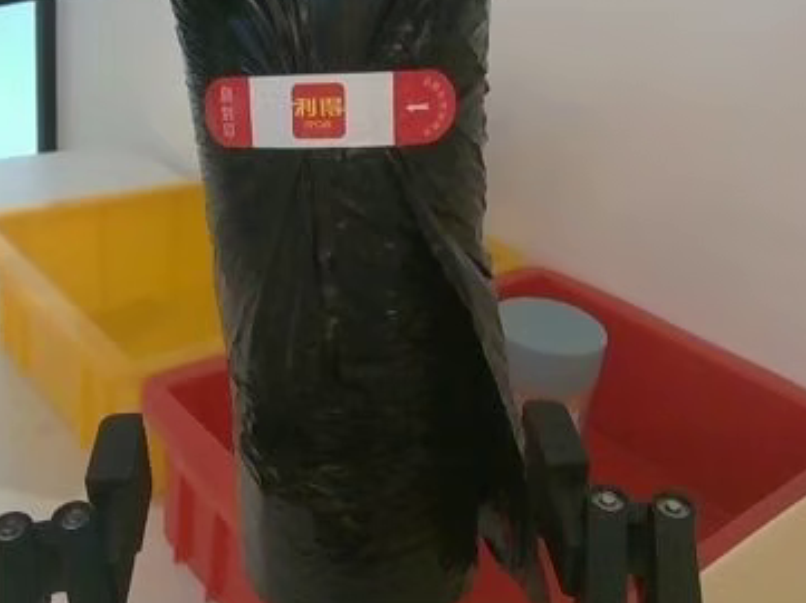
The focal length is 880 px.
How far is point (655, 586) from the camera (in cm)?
13.7
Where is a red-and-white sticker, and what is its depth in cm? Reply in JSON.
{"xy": [407, 108], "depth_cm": 11.4}
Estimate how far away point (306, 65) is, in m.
0.114
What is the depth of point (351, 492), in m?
0.135
